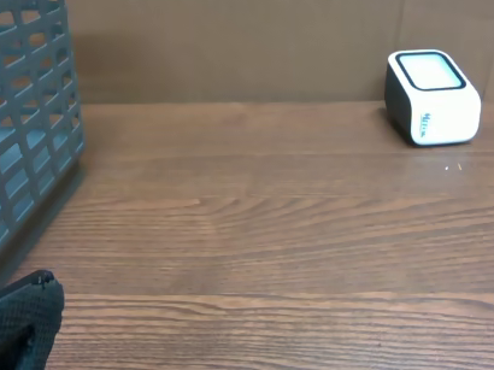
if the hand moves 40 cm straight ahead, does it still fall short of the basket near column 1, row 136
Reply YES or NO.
NO
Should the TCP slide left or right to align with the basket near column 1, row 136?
left
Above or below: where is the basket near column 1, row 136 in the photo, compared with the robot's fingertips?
above
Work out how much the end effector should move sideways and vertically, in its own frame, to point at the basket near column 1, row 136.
left by 20.0 cm, then down by 4.2 cm
